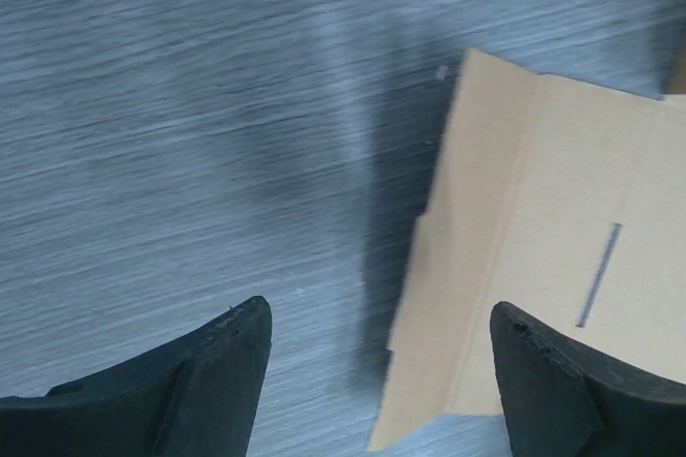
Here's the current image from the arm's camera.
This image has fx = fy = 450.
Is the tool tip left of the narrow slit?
yes
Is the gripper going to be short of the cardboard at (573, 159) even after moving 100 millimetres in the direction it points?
no
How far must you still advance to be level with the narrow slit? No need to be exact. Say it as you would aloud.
seventy-three millimetres
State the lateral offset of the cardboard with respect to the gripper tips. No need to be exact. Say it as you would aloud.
ninety millimetres right
